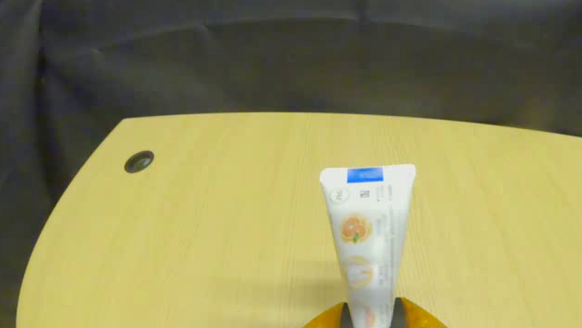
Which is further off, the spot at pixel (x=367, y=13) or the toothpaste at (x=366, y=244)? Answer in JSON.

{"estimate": "spot at pixel (x=367, y=13)"}

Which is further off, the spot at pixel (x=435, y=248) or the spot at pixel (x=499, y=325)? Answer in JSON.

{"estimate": "spot at pixel (x=435, y=248)"}

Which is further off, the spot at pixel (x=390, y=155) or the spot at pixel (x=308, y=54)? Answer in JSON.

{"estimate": "spot at pixel (x=308, y=54)"}

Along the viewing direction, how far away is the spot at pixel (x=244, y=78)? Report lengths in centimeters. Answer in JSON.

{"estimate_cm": 64.5}

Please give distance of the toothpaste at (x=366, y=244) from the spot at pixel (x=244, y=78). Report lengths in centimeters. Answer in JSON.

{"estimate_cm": 62.2}

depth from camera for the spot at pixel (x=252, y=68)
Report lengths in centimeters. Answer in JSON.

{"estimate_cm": 62.5}

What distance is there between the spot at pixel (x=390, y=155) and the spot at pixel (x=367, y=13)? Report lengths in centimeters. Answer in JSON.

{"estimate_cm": 32.9}

